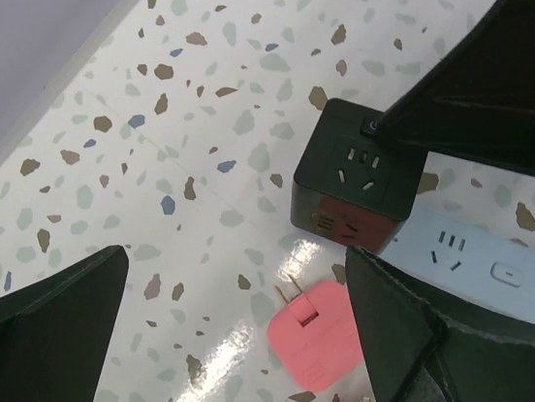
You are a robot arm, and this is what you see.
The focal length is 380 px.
(1) If the arm adds an item to the right end of the row formed by the light-blue power strip seen at column 487, row 270 and the pink adapter seen at column 312, row 333, which one does it go next to, the pink adapter seen at column 312, row 333 or the light-blue power strip seen at column 487, row 270?
Solution: the light-blue power strip
(2) With the camera held level facing south, which way from centre lies the light-blue power strip seen at column 487, row 270, west or east?
Solution: west
(3) To remove the black cube socket seen at column 356, row 184 from the shot by discarding one half, right or left, which half goes?
Solution: right
